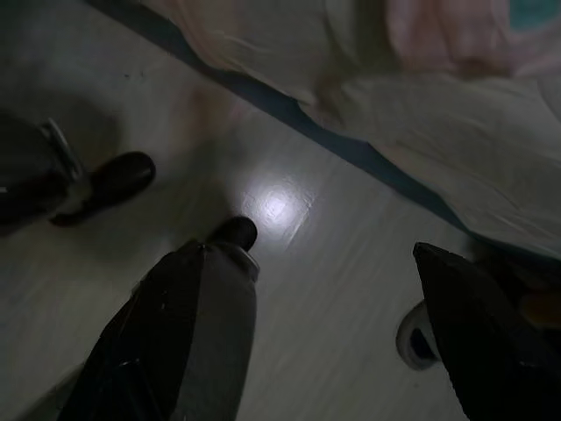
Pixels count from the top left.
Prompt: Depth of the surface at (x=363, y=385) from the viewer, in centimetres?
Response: 68.3 centimetres

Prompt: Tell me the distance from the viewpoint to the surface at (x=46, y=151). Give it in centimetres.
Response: 28.3 centimetres

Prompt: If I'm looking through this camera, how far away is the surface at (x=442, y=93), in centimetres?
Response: 23.2 centimetres

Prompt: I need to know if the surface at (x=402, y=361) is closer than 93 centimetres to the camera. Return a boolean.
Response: true

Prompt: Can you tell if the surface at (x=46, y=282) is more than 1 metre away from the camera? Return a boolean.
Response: false

